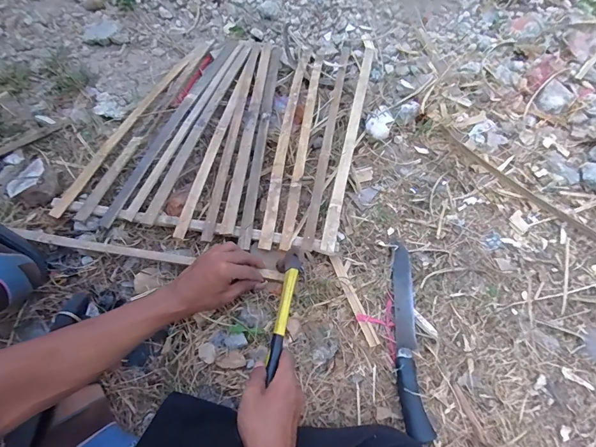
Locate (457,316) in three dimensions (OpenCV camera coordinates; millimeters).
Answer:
(246, 144, 569)

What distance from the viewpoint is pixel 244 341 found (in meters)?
0.54

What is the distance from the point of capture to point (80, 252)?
61.0cm

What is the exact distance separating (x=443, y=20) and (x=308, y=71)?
37.7cm

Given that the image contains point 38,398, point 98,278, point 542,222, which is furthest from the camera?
point 542,222

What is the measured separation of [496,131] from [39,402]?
2.804 feet

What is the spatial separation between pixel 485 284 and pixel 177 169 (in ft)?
1.87

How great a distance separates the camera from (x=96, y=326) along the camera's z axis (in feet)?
1.39

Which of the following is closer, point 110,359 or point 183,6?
point 110,359

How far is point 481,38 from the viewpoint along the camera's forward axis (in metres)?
0.86

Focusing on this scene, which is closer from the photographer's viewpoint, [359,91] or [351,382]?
[351,382]

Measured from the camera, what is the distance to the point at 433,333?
546mm

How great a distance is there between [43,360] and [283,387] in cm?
25.2

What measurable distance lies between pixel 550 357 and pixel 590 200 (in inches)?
12.75

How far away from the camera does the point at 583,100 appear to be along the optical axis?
2.528ft

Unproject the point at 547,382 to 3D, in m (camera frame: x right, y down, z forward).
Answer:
(0.357, 0.228, 0.526)

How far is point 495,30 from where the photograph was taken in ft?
2.86

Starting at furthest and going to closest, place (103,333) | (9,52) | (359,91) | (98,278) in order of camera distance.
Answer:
(9,52) → (359,91) → (98,278) → (103,333)

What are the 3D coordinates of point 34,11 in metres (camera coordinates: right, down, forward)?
(-0.653, -0.526, 0.909)

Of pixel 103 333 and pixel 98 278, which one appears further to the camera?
pixel 98 278

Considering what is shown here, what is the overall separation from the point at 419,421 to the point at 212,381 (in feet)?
0.93

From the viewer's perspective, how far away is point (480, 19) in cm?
89.1

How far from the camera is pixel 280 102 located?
0.77 metres
